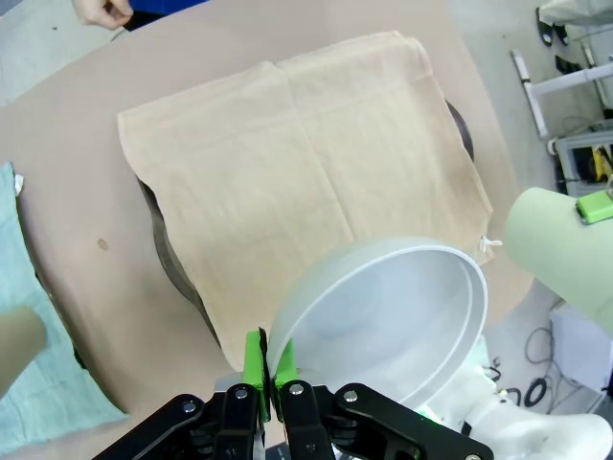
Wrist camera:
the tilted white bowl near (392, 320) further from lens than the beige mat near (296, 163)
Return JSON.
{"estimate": false}

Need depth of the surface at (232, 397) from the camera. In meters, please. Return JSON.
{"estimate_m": 0.10}

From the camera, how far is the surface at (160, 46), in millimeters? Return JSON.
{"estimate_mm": 369}

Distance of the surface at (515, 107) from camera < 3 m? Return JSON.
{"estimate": true}

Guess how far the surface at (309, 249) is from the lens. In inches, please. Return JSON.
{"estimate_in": 17}

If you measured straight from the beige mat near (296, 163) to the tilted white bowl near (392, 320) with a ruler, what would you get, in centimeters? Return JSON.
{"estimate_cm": 28}

